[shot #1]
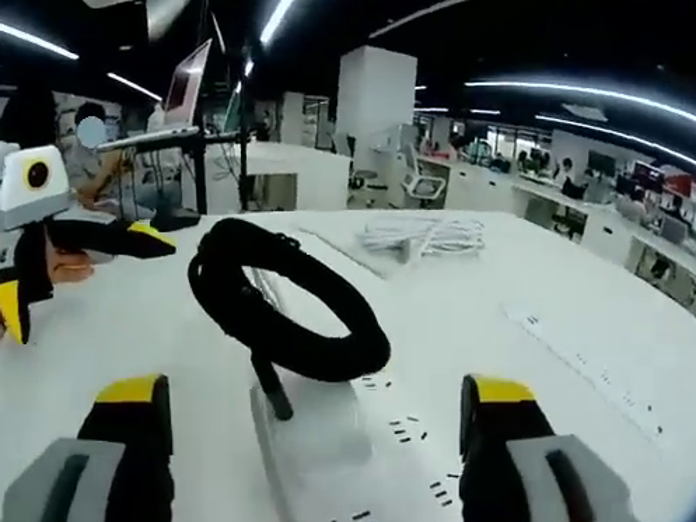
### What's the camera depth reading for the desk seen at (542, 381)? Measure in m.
around 0.218 m

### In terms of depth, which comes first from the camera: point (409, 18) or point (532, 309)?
point (532, 309)

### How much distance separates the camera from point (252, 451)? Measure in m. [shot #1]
around 0.149 m

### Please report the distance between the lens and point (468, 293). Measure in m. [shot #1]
around 0.368 m

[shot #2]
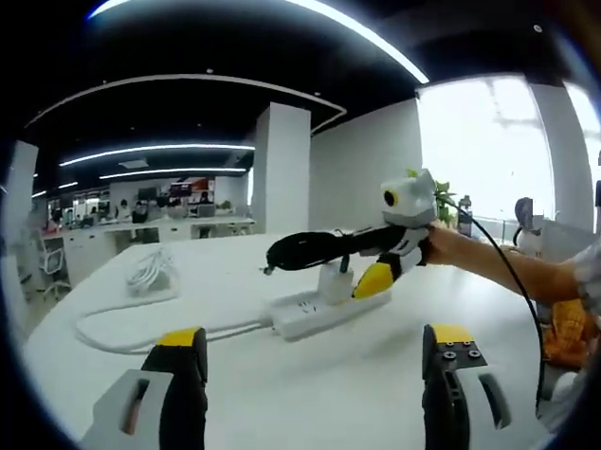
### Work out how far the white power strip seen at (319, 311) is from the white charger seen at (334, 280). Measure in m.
around 0.043 m

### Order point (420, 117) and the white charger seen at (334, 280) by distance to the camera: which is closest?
the white charger seen at (334, 280)

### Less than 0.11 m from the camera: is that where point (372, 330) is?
no

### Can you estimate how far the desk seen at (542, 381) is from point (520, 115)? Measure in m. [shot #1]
around 5.667 m

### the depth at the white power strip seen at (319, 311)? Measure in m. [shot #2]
around 0.237 m

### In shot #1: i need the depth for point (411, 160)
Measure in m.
around 3.302 m

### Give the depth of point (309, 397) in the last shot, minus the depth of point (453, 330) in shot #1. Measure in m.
-0.168 m

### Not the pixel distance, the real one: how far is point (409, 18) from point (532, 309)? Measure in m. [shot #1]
around 4.073 m

